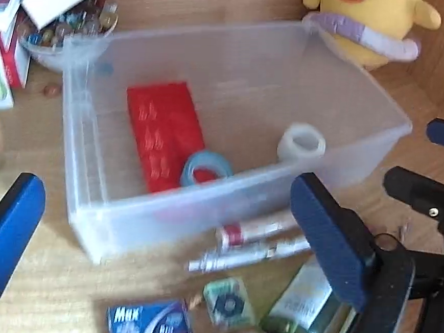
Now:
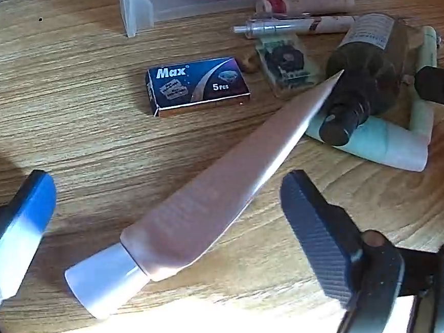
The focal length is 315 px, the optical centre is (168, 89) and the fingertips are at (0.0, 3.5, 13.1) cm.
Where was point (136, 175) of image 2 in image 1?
out of view
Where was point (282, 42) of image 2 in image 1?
[228, 286]
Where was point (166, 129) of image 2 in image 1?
out of view
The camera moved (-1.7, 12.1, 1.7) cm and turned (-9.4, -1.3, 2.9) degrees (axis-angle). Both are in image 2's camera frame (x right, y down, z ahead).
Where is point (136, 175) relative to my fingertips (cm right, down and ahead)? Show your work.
Same point in image 1: out of view, so can't triangulate
Depth by eye ≈ 13.3 cm
Right of the camera ≈ -1.4 cm
Down from the camera ≈ 3.8 cm
Offset = (right, down, depth) - fingertips = (-1.4, 3.8, 13.3) - (0.0, 3.5, 13.1) = (-1.4, 0.3, 0.2) cm
If I closed now, would that point be between the fingertips? yes
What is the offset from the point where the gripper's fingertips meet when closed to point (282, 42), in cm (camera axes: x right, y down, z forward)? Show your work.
Same point in image 1: (228, 286)
Lens distortion: too large to triangulate
Depth by eye ≈ 17.0 cm
Right of the camera ≈ 6.5 cm
Down from the camera ≈ -2.7 cm
Offset = (right, down, depth) - fingertips = (6.5, -2.7, 17.0) - (0.0, 3.5, 13.1) = (6.5, -6.2, 3.9) cm
If I closed now, would that point be between the fingertips? no
